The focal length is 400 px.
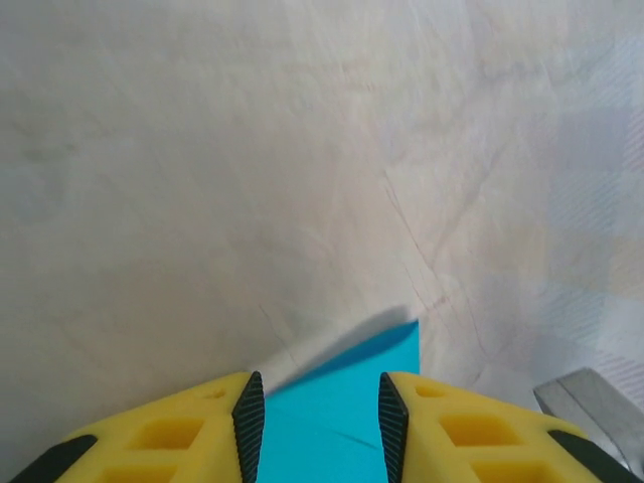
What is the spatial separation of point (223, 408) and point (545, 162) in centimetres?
18.5

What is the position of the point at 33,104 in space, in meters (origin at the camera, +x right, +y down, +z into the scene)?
(-0.043, -0.021, 0.060)

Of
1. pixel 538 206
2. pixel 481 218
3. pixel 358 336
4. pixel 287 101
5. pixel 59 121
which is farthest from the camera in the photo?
pixel 538 206

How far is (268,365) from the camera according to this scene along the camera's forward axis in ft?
0.32

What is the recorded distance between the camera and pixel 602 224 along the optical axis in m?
0.26

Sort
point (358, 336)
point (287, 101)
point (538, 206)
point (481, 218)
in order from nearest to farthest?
point (287, 101) → point (358, 336) → point (481, 218) → point (538, 206)

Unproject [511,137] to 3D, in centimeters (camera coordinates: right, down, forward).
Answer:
(8.0, -4.3, 16.2)

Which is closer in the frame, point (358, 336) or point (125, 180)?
point (125, 180)

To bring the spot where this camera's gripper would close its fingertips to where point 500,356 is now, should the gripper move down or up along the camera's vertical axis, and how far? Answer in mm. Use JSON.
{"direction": "down", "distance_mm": 19}

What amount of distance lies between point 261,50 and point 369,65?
0.03 metres

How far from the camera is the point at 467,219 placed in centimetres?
14.8

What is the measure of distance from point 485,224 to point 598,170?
141 millimetres

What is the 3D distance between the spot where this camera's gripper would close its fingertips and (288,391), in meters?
0.01

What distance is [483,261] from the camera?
16.1 cm

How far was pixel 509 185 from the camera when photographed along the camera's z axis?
0.17 m

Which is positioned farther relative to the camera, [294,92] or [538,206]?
[538,206]

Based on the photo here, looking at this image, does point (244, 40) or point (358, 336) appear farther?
point (358, 336)

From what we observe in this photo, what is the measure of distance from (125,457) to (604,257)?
1.059 ft

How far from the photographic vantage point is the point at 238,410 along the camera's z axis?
0.07 m

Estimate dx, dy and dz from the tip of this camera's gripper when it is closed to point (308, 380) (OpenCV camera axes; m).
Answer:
(-0.003, 0.002, 0.013)

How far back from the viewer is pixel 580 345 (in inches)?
10.68

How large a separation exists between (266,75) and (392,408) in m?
0.07

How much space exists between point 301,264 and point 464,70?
0.09m

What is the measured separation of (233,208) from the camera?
85 millimetres

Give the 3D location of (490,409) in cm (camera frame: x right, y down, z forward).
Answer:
(3.1, 2.9, 6.9)

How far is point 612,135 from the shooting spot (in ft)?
0.82

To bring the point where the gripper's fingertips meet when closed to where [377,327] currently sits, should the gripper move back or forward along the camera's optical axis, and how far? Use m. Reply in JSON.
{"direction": "forward", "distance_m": 0.030}
